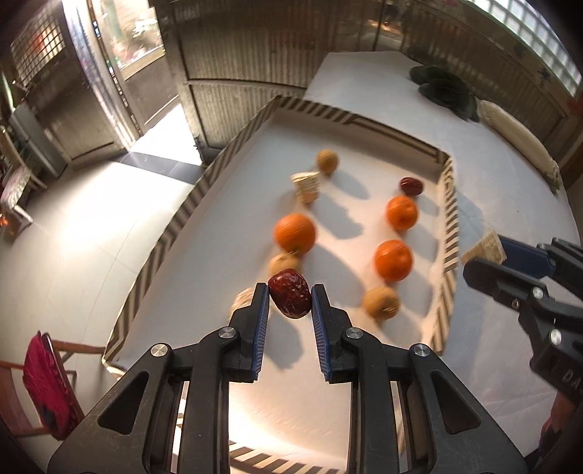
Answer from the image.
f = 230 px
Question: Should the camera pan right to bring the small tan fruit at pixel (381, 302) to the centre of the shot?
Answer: Yes.

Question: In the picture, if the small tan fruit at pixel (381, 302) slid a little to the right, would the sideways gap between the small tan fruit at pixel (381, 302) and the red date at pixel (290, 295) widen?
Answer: Yes.

